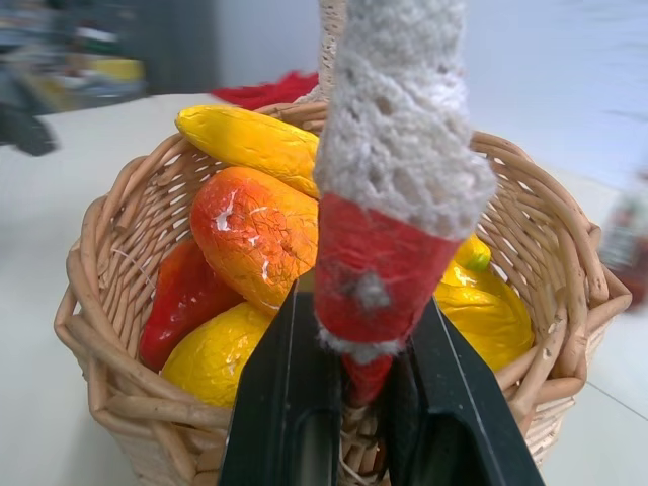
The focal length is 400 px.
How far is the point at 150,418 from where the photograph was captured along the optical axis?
0.304ft

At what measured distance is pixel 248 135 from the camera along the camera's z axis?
0.195 m

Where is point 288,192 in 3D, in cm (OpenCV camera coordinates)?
(-1.3, -2.2, 17.5)

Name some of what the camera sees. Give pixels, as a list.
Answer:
- handle [391, 204]

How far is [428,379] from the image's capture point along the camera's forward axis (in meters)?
0.059

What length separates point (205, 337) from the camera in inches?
5.98

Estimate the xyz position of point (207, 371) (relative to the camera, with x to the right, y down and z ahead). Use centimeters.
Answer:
(-3.9, 4.5, 14.1)

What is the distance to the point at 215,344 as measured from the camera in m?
0.147

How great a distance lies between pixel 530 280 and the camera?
0.182 m

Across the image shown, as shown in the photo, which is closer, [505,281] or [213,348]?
[213,348]

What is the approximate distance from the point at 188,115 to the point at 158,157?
0.027 meters

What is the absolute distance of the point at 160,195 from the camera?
206 mm

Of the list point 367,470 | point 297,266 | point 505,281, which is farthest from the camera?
point 505,281

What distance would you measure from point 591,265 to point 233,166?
15.3 centimetres

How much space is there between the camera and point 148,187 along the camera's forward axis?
198mm

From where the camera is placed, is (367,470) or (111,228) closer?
(367,470)

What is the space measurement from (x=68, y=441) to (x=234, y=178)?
6.48 inches

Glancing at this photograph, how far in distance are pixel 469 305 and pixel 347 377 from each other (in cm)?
12.6
